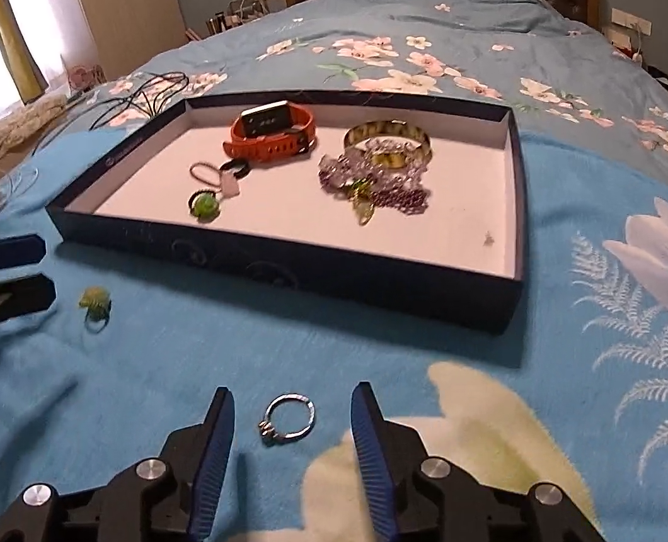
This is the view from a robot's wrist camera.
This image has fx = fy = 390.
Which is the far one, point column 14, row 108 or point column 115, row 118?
point column 14, row 108
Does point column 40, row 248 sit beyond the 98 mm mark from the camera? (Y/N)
Y
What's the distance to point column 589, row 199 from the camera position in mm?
212
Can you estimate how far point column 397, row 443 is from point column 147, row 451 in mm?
101
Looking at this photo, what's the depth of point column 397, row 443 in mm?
87
